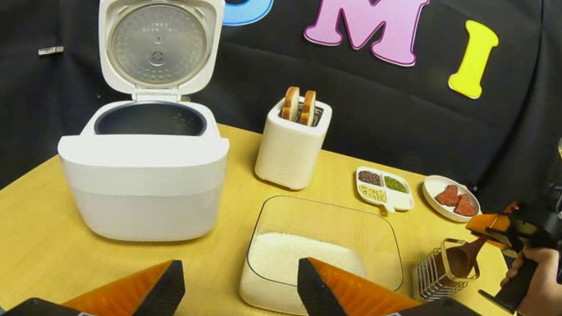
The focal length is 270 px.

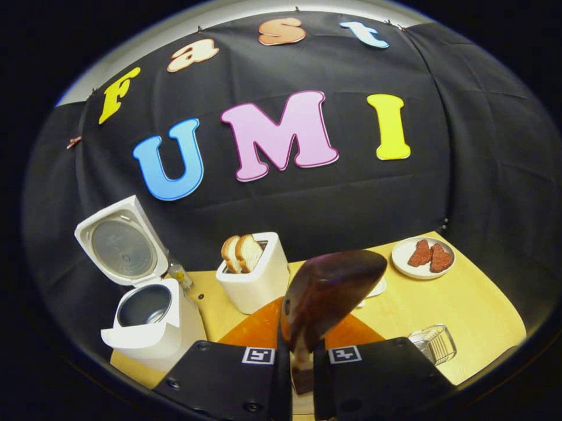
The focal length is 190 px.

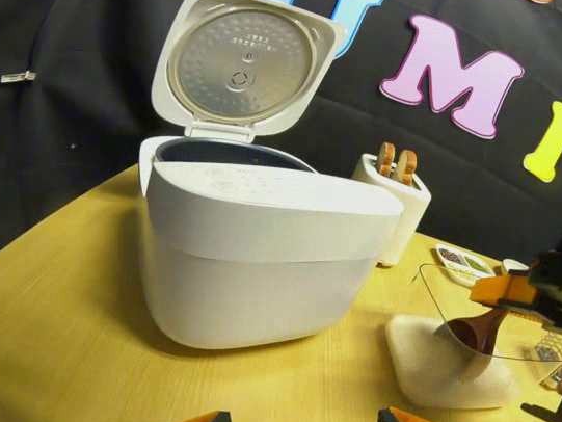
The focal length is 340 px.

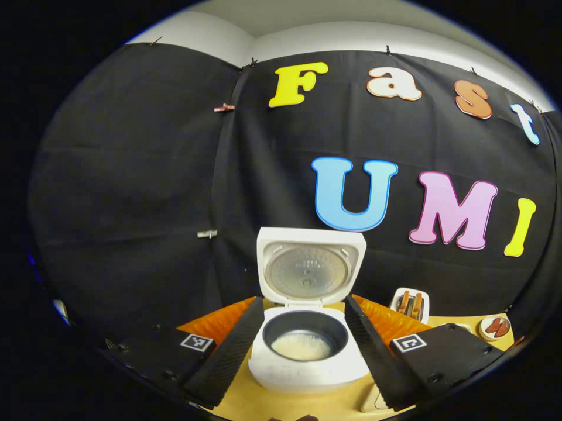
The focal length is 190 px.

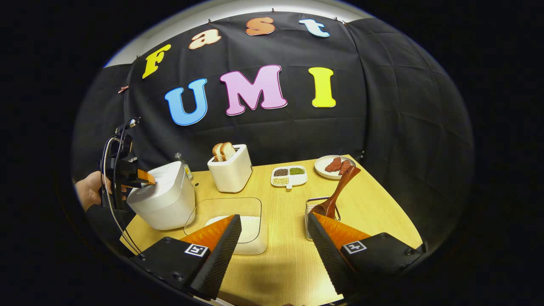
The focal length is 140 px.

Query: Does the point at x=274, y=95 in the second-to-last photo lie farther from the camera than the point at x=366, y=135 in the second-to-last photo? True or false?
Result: True.
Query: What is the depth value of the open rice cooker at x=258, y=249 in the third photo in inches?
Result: Roughly 9 in from the viewpoint.
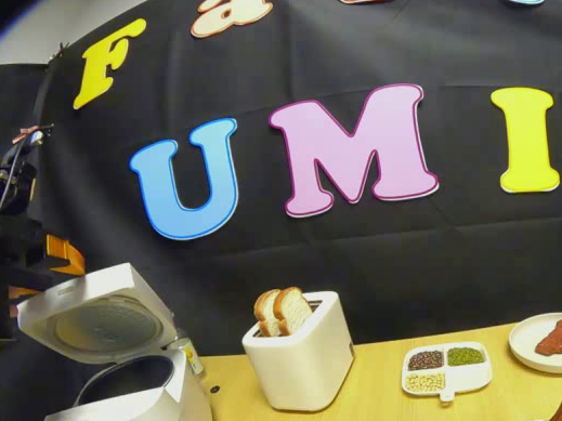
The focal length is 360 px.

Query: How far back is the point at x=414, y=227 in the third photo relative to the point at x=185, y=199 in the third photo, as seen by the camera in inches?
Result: The point at x=414, y=227 in the third photo is 13 in farther back.
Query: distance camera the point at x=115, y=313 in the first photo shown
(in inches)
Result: About 3 in.
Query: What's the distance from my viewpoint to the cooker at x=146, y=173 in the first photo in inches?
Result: Depth: 10 in.
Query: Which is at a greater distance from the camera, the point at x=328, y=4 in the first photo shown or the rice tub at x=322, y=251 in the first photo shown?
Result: The point at x=328, y=4 in the first photo shown is further away.
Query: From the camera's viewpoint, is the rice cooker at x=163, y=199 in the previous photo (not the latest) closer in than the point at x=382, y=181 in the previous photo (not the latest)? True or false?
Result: True.
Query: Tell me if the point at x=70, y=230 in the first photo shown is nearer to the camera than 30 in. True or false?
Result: True.
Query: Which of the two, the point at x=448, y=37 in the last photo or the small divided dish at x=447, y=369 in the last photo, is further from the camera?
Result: My answer is the point at x=448, y=37 in the last photo.
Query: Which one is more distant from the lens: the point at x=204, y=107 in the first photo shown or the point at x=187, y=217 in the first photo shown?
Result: The point at x=204, y=107 in the first photo shown, by depth.
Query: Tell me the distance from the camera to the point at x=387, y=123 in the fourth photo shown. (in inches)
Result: It's about 21 in away.
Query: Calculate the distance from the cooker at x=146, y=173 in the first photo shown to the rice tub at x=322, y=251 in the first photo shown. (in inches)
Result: My estimate is 12 in.
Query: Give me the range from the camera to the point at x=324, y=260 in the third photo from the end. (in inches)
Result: Around 15 in.
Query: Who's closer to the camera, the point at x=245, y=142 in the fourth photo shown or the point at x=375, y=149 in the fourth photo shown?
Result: The point at x=375, y=149 in the fourth photo shown, I think.
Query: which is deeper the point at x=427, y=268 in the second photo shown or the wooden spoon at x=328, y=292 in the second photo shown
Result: The point at x=427, y=268 in the second photo shown, it's more distant.
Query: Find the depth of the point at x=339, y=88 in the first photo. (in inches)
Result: 29 in or so.
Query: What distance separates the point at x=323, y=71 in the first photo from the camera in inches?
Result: About 28 in from the camera.
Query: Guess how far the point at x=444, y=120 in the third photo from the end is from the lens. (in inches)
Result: About 16 in from the camera.
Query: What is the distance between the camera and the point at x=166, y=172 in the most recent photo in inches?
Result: Maybe 35 in.
